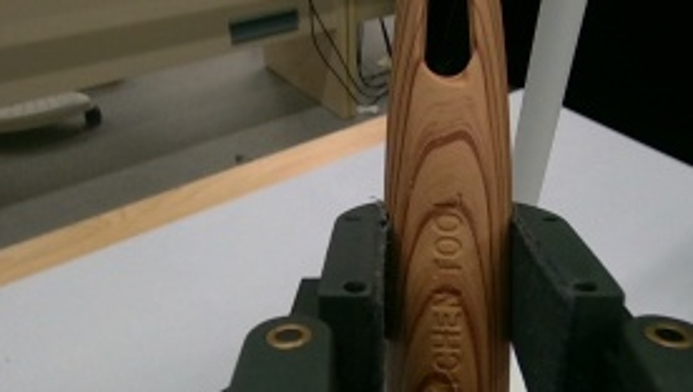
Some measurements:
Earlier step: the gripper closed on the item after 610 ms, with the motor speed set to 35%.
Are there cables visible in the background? Yes, some dark cables hang down in the background.
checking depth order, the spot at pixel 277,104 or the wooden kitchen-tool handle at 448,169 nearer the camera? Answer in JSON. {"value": "wooden kitchen-tool handle at 448,169"}
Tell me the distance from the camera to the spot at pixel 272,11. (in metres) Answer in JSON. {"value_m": 1.57}
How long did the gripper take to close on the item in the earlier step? The gripper took 610 ms to close on the item.
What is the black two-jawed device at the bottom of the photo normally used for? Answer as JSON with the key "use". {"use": "gripping and holding objects"}
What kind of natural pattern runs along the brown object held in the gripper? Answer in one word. Woodgrain
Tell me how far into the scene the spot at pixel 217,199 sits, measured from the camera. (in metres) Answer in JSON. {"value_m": 0.54}
